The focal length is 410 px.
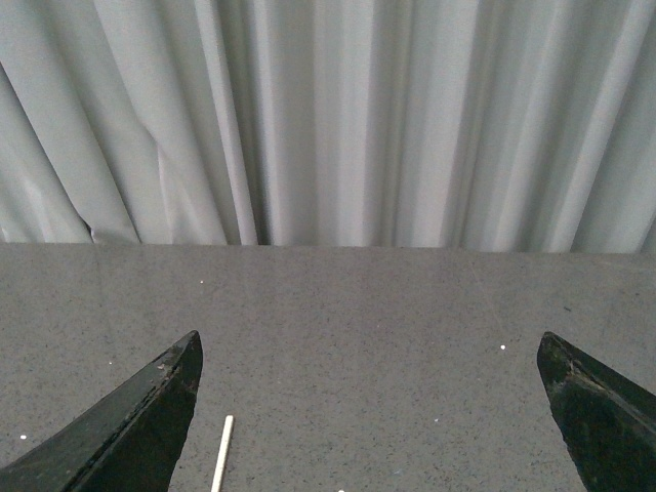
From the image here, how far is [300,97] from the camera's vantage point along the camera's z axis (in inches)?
23.96

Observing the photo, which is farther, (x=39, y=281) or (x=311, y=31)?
(x=39, y=281)

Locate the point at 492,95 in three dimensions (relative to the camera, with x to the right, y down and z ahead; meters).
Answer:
(0.249, -0.235, 0.615)

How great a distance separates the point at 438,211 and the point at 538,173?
171 mm

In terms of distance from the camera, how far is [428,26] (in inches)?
22.10

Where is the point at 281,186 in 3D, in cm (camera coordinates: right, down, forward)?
(-7.6, -10.5, 66.1)

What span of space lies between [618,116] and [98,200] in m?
0.820

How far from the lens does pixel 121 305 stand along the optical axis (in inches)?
22.42

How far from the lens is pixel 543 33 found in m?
0.539

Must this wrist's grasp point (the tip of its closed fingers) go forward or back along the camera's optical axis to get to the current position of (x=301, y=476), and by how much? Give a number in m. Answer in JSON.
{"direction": "forward", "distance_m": 0.257}

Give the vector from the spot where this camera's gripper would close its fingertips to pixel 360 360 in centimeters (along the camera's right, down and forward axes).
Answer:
(2.9, 10.6, 37.8)

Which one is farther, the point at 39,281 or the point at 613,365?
the point at 39,281

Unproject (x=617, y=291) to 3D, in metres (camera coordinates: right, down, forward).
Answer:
(0.426, 0.060, 0.595)

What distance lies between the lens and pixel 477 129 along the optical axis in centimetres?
64.1

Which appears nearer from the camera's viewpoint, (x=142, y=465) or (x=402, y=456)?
(x=142, y=465)

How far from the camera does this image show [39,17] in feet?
1.689

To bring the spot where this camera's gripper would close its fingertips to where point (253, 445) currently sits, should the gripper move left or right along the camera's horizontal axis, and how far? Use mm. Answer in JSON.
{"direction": "left", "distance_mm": 78}

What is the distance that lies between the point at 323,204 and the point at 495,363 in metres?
0.379

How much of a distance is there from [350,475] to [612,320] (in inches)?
16.35

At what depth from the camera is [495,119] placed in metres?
0.631

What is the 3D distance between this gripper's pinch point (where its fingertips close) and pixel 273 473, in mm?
317

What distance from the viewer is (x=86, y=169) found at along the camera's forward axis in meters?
0.623

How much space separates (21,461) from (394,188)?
0.669 meters

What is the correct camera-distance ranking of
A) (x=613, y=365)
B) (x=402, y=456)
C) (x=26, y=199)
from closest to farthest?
(x=402, y=456)
(x=613, y=365)
(x=26, y=199)

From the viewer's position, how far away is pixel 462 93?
1.904 ft

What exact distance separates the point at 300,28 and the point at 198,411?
503 mm

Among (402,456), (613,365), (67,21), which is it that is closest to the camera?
(402,456)
